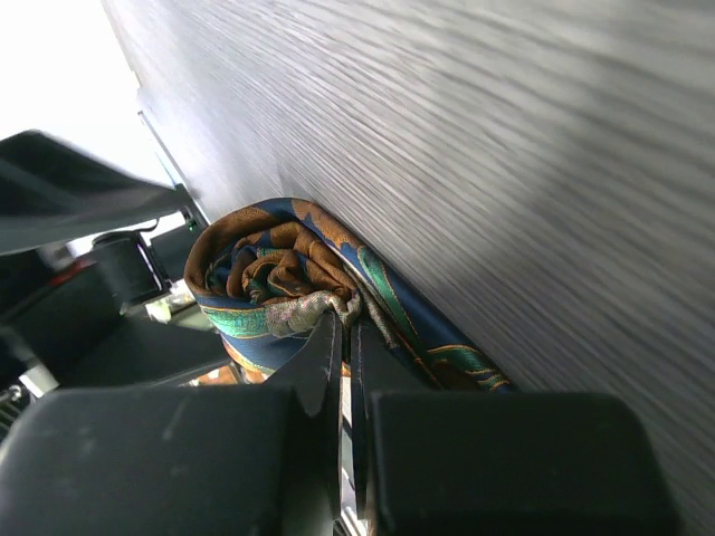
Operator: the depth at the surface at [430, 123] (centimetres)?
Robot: 8.0 centimetres
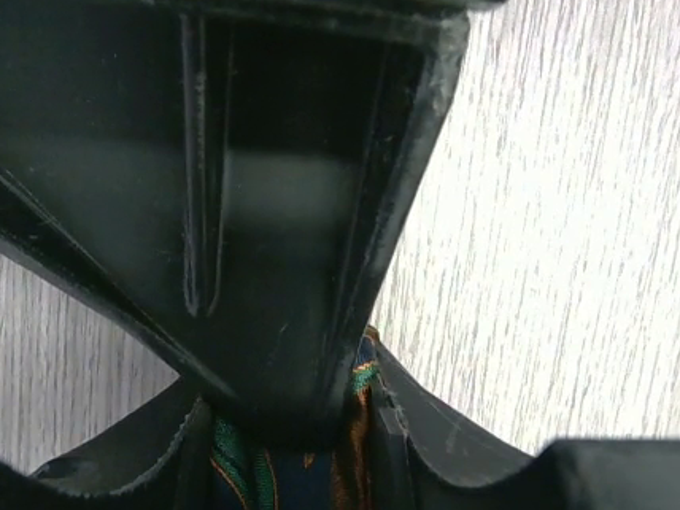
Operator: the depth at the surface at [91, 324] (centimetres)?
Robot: 14.6 centimetres
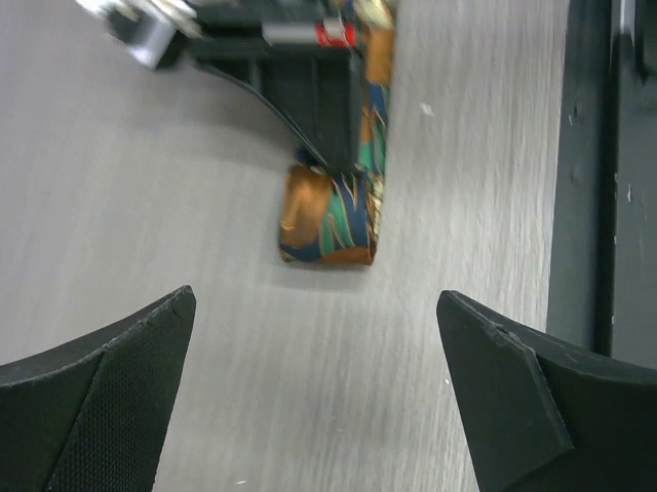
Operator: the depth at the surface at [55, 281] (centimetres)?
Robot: 29.0 centimetres
